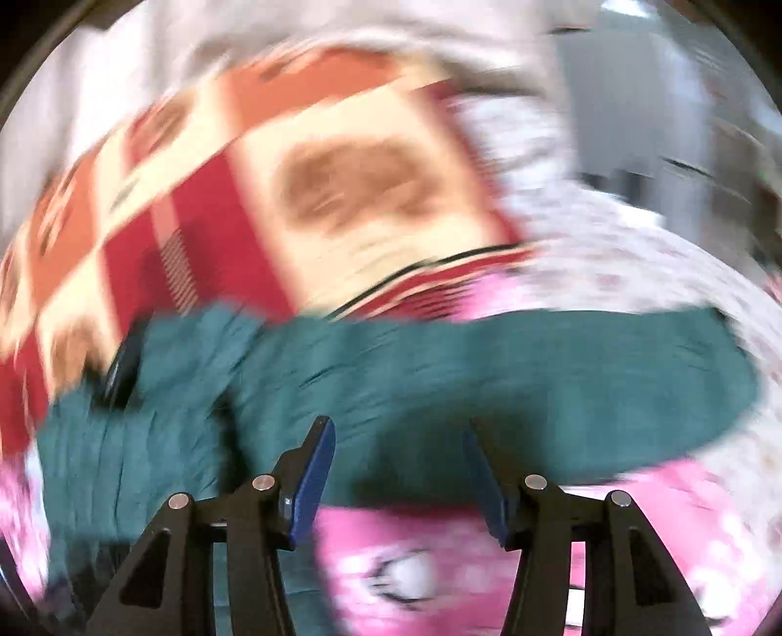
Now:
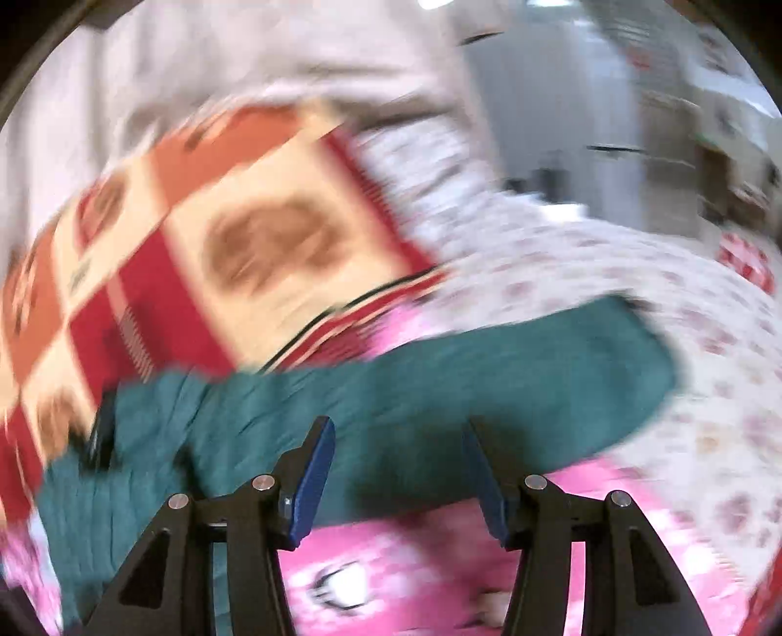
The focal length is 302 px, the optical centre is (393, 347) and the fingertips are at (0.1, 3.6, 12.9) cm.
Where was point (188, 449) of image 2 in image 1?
[230, 398]
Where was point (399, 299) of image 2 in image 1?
[491, 266]
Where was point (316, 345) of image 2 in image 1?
[399, 297]
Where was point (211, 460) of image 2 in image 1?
[258, 413]
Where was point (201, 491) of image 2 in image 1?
[239, 451]
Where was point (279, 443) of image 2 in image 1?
[353, 404]
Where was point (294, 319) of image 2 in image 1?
[377, 267]
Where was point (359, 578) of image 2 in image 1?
[426, 568]
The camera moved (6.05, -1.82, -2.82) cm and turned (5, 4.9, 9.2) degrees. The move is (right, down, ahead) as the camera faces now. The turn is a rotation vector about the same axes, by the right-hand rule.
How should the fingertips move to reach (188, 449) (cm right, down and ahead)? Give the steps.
Same point in image 1: (230, 398)
Lens distortion: too large to triangulate
Depth ≈ 25.3 cm
Right of the camera ≈ -21.7 cm
Down from the camera ≈ 10.9 cm
From the fingertips = (right, down, depth) - fingertips = (-21.7, 10.9, 25.3) - (0.1, 3.6, 12.9) = (-21.8, 7.3, 12.4) cm
Is that point where the fingertips would close? no
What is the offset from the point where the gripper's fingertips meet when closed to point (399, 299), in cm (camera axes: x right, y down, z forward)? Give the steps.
Same point in image 1: (491, 266)
Lens distortion: too large to triangulate
Depth ≈ 35.8 cm
Right of the camera = (x - centre x) · depth / focal length = (399 - 393) · 35.8 / 302 = 0.7 cm
Down from the camera = (y - centre y) · depth / focal length = (299 - 347) · 35.8 / 302 = -5.7 cm
From the fingertips = (right, down, depth) - fingertips = (0.7, -5.7, 35.8) - (0.1, 3.6, 12.9) = (0.6, -9.3, 22.9) cm
Is that point where the fingertips would close? no
